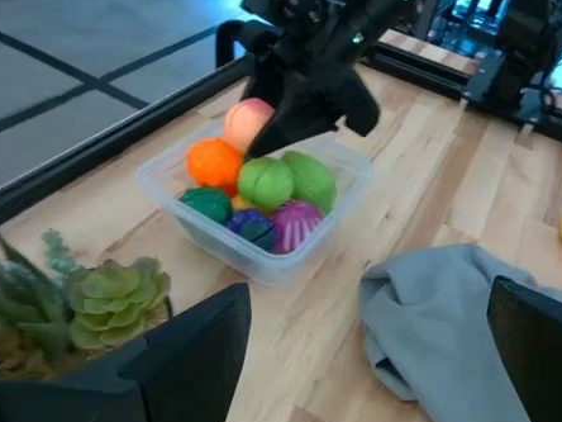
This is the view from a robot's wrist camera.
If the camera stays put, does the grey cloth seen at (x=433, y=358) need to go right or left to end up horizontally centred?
left
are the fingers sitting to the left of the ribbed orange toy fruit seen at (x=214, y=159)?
no
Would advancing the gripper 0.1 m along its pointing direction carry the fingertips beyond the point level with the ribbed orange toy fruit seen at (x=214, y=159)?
no
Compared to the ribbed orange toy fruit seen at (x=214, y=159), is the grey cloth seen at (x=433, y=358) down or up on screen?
down
